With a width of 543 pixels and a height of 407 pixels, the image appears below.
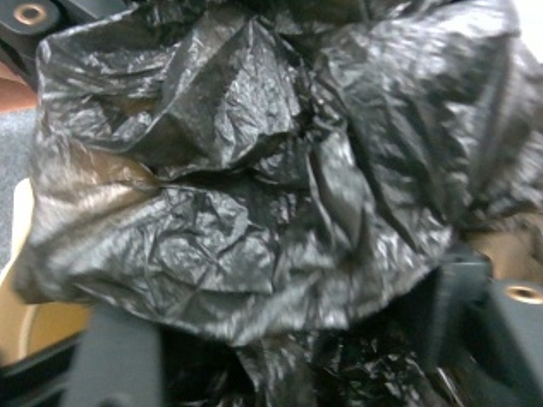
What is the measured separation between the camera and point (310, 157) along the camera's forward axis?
6.9 cm

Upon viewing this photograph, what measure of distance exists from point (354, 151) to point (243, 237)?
2.6 centimetres

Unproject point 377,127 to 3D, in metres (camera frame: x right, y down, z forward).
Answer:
(0.019, -0.014, 0.068)

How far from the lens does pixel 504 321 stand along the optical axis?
0.07 m

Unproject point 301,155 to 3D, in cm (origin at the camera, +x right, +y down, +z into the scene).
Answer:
(0.6, -0.9, 7.0)

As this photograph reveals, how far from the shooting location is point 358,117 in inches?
2.71

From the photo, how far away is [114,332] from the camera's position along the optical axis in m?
0.06

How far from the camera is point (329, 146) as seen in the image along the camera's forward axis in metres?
0.07

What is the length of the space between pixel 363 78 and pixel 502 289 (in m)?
0.05

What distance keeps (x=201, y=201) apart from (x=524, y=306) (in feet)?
0.20

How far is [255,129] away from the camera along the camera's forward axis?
2.75 inches

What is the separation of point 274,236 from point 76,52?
5.7 cm

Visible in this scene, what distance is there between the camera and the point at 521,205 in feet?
0.24

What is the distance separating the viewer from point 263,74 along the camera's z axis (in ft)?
0.24

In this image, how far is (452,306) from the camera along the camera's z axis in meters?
0.07

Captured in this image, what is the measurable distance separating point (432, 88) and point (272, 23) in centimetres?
3.4

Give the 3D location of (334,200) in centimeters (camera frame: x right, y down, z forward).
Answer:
(1.1, -0.1, 6.7)
